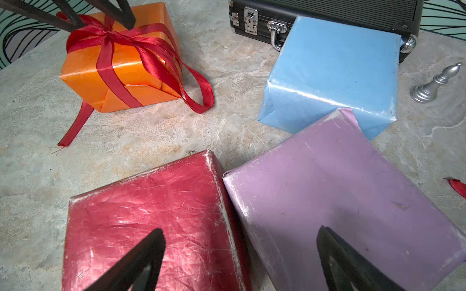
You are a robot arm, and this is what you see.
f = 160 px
For the fingertips to be even with the red box at (173, 198), the arm must advance 1.7 inches.
In the wrist camera view, aligning the jaws with the red ribbon at (94, 34) takes a move of 8.0 inches left and 4.5 inches up.
Aligning the TCP with the lilac box at (322, 180) requires a shift to the right.
The red ribbon at (94, 34) lies ahead of the gripper tips, along the gripper axis, by 8.1 inches.
To grasp the red box at (173, 198), the jaws have to slide left.
